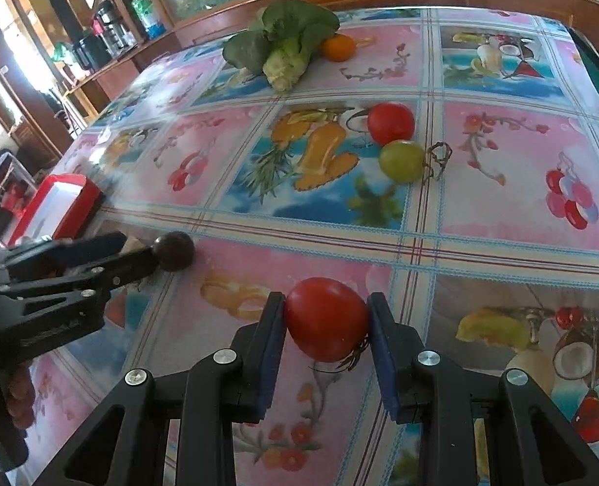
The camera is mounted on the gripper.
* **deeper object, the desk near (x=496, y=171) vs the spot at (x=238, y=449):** The desk near (x=496, y=171)
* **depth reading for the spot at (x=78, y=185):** 29.4 centimeters
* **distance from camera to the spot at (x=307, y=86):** 26.2 centimeters
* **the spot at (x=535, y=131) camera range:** 15.6 centimeters
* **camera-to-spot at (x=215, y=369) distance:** 7.1 centimeters
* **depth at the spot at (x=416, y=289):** 13.4 centimeters
